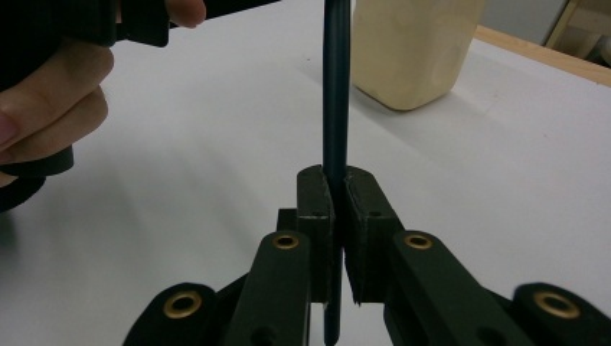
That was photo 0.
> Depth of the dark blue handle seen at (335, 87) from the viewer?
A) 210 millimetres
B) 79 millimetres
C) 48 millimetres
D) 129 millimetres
B
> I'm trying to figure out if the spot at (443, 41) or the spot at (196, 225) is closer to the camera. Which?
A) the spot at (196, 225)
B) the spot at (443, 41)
A
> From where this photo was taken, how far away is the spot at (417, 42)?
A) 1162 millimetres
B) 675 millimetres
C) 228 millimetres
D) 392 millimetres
C
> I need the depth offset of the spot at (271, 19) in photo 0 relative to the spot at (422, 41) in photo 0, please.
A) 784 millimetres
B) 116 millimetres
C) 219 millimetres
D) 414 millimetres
C
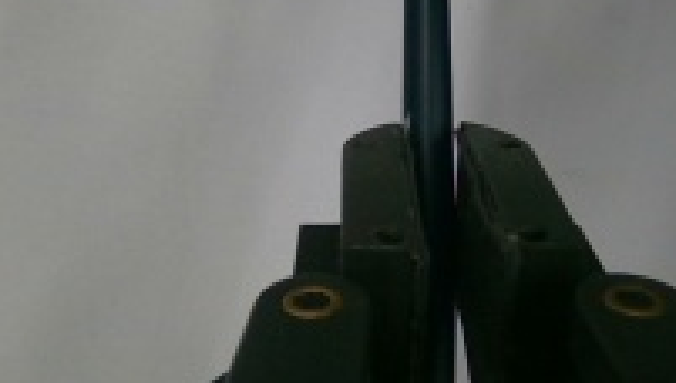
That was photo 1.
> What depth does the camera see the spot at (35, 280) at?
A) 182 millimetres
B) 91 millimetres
A
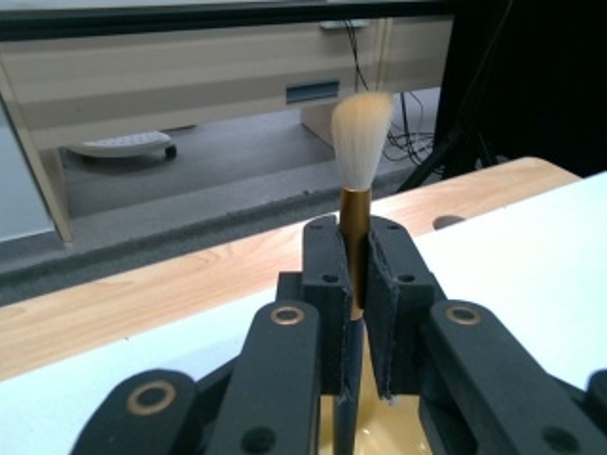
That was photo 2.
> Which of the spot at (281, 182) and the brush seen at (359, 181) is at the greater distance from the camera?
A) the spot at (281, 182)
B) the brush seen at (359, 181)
A
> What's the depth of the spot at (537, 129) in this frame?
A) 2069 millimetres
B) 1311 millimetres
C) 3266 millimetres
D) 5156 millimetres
B
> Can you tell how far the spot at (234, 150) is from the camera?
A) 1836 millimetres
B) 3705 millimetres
A
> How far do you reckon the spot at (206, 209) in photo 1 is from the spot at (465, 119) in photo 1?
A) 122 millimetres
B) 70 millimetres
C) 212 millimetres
B
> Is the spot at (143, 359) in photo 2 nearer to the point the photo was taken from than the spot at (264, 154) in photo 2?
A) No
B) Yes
B
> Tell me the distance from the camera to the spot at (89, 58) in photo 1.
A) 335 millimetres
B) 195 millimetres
B
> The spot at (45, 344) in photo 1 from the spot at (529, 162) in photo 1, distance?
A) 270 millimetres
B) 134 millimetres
B
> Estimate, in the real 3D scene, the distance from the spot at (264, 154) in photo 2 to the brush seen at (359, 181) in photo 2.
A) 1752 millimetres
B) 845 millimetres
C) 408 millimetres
A
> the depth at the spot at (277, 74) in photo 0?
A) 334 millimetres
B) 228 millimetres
A
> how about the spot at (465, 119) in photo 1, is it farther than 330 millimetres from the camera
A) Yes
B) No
B
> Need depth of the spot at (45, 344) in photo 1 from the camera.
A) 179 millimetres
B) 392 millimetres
A
